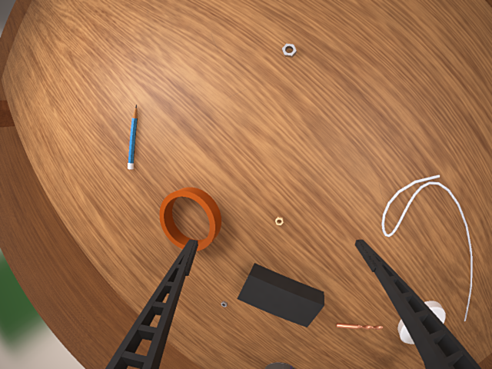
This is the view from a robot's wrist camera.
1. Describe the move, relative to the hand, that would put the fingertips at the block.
Right 1.0 in, down 6.2 in, forward 3.8 in
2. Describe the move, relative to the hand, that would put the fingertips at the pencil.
Left 8.1 in, up 1.6 in, forward 8.4 in
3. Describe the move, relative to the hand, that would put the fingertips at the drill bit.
Right 6.3 in, down 9.2 in, forward 3.1 in
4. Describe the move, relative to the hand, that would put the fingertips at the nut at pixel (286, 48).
Right 1.1 in, up 6.4 in, forward 6.8 in
